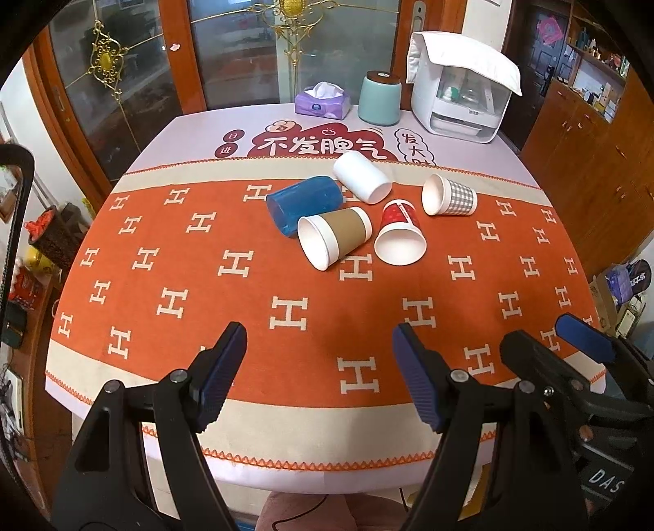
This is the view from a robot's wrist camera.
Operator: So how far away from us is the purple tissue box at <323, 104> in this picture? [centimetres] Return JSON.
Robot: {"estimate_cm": 57.8}
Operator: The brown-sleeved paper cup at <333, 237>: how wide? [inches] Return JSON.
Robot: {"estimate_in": 2.5}
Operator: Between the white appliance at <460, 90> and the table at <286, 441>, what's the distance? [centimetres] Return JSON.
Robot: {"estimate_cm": 81.1}
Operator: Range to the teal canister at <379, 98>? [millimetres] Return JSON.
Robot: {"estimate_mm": 530}
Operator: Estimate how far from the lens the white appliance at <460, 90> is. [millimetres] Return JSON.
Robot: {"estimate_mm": 479}
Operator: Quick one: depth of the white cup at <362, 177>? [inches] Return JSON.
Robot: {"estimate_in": 15.7}
